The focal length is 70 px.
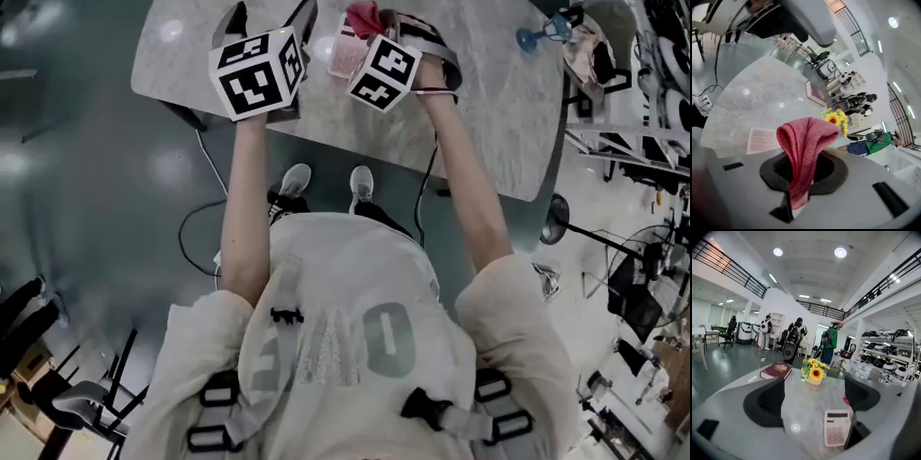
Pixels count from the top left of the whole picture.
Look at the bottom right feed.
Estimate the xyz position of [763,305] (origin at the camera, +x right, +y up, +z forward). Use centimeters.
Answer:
(-253.5, 224.7, 327.3)

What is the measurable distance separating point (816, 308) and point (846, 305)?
2513 mm

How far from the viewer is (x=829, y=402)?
31.1 cm

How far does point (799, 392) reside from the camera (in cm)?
35.9

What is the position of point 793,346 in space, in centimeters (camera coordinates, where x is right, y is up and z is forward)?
(-35.3, -1.8, 180.0)

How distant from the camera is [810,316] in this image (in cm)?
330.3

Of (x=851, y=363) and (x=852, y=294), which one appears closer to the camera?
(x=851, y=363)

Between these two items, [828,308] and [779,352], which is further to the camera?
[828,308]

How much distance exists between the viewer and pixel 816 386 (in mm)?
446

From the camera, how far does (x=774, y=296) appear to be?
3.160 metres

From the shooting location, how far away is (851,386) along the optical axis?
6.0 centimetres

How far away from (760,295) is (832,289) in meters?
5.176

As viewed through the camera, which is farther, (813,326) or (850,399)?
(813,326)

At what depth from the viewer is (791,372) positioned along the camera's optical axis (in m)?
0.572

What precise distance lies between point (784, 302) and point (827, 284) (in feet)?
11.936

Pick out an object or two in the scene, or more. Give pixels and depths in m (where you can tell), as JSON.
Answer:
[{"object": "calculator", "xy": [837, 428]}, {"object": "dark red book", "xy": [776, 371], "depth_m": 0.449}]

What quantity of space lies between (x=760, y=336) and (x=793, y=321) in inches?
72.16

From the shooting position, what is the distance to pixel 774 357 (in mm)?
2396
